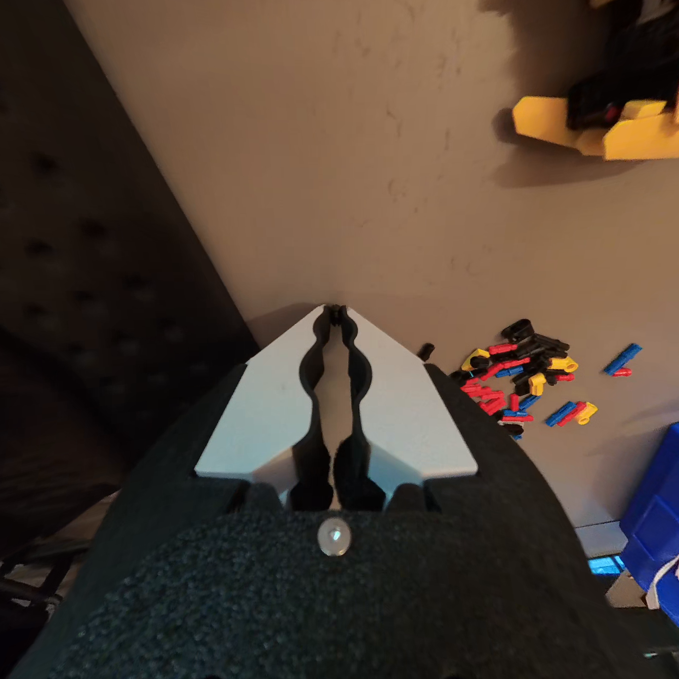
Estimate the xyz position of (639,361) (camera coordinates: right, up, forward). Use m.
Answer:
(0.199, -0.015, 0.188)

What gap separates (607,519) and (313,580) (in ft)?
1.459

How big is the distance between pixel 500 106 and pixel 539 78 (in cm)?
1.5

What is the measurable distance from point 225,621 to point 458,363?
0.557 ft

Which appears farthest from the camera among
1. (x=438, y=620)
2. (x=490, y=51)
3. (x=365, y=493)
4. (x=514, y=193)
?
(x=365, y=493)

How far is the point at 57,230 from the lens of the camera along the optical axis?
0.107 meters

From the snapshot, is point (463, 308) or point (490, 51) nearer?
point (490, 51)

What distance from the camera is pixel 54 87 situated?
0.089 m

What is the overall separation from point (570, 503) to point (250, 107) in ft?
1.373

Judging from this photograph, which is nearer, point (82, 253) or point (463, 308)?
point (82, 253)

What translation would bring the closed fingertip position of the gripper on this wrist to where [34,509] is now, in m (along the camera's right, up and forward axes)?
(-0.204, -0.129, 0.039)

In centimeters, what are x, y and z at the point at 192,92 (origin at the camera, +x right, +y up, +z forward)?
(-5.3, 8.9, 10.2)

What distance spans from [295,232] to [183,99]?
5.9cm

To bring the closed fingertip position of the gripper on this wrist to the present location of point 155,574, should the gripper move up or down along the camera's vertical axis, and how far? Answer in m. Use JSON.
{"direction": "down", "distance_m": 0.052}

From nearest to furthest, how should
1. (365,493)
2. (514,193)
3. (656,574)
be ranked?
(514,193), (365,493), (656,574)

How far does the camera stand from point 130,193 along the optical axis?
10.6cm

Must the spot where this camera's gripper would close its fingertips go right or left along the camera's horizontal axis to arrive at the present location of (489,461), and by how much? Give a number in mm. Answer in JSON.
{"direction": "right", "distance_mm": 35}

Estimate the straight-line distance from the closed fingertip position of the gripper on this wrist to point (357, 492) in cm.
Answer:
17.2

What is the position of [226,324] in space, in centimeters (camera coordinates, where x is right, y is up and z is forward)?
(-5.7, 0.7, 14.3)

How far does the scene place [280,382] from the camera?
0.088 m

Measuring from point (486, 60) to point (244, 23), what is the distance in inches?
3.33

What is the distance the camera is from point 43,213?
0.103 meters

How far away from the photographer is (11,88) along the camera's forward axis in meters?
0.086

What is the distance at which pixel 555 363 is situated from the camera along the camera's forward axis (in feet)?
0.580

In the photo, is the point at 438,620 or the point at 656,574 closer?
the point at 438,620

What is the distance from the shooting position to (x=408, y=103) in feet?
0.354

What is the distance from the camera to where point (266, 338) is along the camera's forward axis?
16.2 cm
